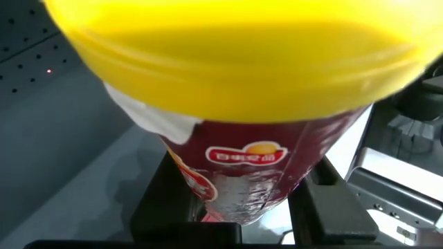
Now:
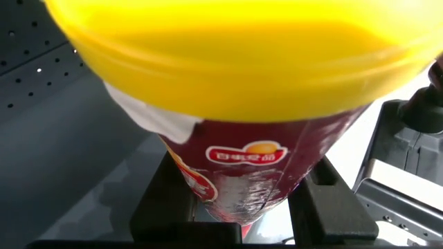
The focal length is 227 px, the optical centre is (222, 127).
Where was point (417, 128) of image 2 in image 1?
[411, 115]
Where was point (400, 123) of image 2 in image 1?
[394, 111]
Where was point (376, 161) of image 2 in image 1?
[368, 150]
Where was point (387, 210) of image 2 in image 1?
[378, 199]
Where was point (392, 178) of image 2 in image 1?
[383, 166]
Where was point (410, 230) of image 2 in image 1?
[401, 218]
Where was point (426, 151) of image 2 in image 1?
[420, 138]
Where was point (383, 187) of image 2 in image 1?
[373, 176]
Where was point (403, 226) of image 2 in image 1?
[394, 214]
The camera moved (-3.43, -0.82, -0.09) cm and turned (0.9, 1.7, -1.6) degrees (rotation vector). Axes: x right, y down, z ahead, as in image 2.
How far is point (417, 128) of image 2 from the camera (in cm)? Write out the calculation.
Match in image 1: (411, 115)
Lens distortion: small
With the camera's turn undone = (411, 115) rotated by (-0.9, -1.7, 1.6) degrees = (400, 124)
Parallax in x = 400 − 417 = -17 px
Pixels from centre = 400 − 222 = 178 px
Depth = (focal length × move right − pixels from centre × move ahead) ÷ parallax = (227 × (-3.43) − 178 × (-0.09)) ÷ (-17) = (-778.61 − (-16.02)) ÷ (-17) = -762.59 ÷ (-17) = 44.9 cm
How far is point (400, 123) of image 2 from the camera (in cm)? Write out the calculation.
Match in image 1: (394, 111)
Lens distortion: small
With the camera's turn undone = (394, 111) rotated by (-0.9, -1.7, 1.6) degrees = (384, 119)
Parallax in x = 384 − 400 = -16 px
Pixels from centre = 384 − 222 = 162 px
Depth = (focal length × move right − pixels from centre × move ahead) ÷ parallax = (227 × (-3.43) − 162 × (-0.09)) ÷ (-16) = (-778.61 − (-14.58)) ÷ (-16) = -764.03 ÷ (-16) = 47.8 cm
